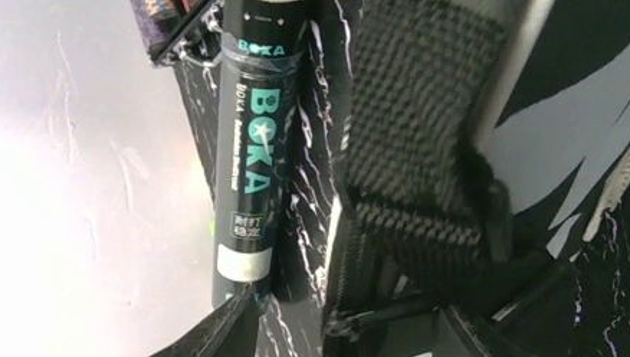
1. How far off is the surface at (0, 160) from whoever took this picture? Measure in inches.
29.6
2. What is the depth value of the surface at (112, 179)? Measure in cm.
81.2
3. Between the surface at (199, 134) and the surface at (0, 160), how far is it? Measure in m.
0.231
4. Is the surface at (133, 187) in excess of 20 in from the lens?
yes
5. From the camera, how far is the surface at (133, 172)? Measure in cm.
82.4
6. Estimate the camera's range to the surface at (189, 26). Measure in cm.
64.3
